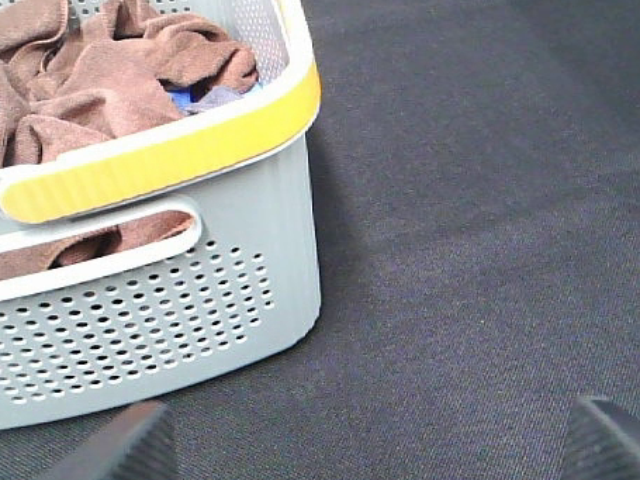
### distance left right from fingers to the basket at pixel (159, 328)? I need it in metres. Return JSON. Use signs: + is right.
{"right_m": -0.105}

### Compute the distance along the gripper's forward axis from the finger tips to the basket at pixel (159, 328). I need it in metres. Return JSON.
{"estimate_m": 0.226}

